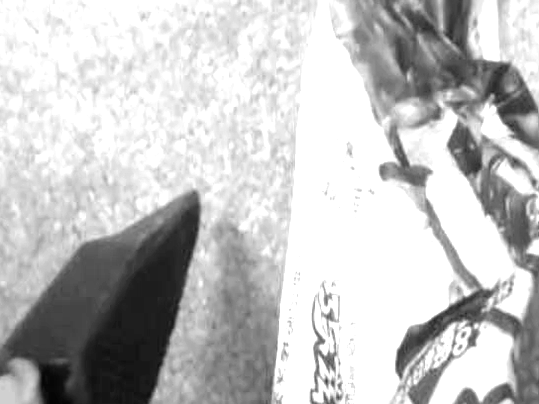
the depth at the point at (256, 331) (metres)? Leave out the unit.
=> 0.150
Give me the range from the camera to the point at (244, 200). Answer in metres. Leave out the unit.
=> 0.158
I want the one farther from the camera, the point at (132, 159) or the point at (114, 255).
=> point at (132, 159)
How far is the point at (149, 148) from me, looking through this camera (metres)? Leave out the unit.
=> 0.167
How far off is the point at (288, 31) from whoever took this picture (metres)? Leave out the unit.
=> 0.165
